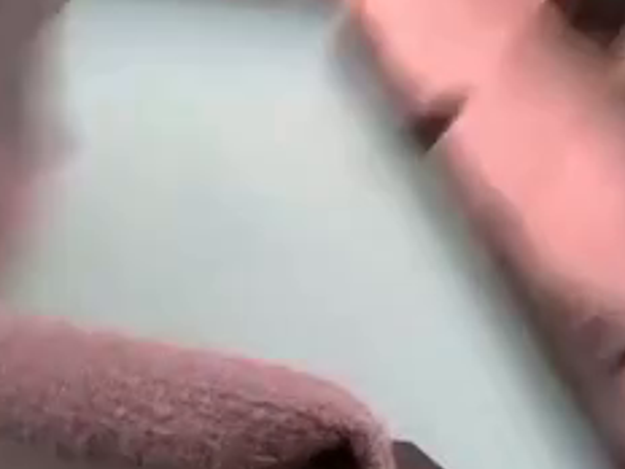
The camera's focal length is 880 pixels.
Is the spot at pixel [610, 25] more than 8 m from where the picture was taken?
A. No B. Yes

A

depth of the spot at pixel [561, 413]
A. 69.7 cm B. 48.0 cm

A

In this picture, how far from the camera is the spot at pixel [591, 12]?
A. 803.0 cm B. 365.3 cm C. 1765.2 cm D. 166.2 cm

B

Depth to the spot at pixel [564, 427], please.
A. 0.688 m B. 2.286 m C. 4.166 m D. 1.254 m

A

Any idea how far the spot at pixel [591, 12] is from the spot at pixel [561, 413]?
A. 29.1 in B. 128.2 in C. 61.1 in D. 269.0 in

B

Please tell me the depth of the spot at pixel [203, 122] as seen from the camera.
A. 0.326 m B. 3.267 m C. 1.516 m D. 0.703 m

D

